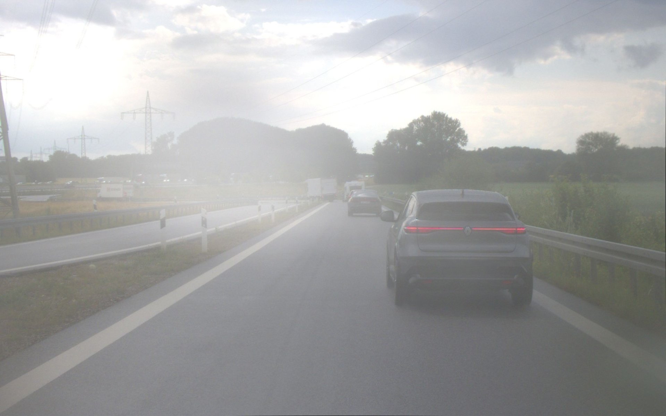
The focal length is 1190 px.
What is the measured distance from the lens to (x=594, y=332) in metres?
12.9

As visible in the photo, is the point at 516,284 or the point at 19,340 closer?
the point at 19,340

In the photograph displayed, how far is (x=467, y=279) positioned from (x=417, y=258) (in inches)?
25.2

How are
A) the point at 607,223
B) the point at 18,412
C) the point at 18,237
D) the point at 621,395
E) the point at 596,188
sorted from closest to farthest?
the point at 18,412, the point at 621,395, the point at 607,223, the point at 596,188, the point at 18,237

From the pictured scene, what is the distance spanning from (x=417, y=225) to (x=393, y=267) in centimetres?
59

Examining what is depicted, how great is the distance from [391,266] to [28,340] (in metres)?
4.36

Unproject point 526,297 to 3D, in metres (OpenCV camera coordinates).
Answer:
(2.33, 1.10, 14.10)

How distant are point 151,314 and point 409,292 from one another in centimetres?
310

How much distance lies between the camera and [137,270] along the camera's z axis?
22.9 metres

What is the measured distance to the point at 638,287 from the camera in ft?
56.9

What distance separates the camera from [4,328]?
44.1 ft

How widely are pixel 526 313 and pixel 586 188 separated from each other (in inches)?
858

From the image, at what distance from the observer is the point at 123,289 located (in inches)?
694

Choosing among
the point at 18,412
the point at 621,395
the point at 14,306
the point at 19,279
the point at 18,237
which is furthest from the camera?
the point at 18,237

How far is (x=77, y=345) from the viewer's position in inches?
452

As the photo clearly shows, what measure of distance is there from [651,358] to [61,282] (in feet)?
35.8

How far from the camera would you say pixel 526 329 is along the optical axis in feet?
45.8

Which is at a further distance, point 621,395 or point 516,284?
point 516,284

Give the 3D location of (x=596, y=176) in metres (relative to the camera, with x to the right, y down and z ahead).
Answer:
(7.83, -0.79, 35.03)

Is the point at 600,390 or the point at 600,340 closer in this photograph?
the point at 600,390

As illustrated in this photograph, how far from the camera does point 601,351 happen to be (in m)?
11.3

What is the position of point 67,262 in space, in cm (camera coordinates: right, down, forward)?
(-553, 122, 2495)

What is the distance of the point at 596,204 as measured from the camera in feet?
115
